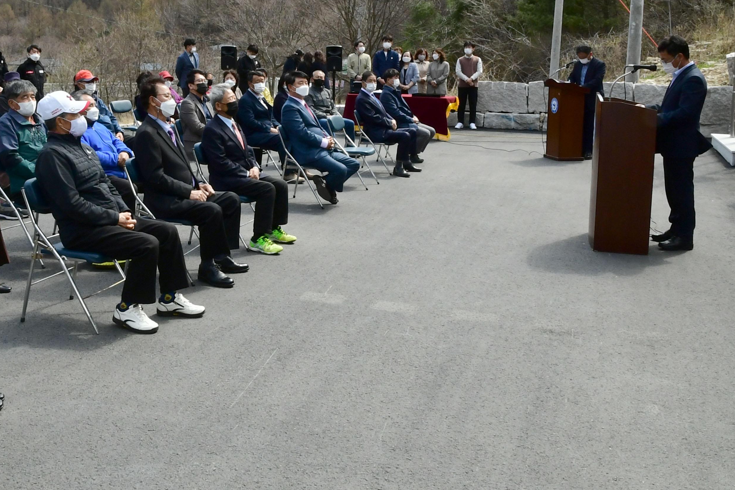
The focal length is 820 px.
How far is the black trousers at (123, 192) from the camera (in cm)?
736.3
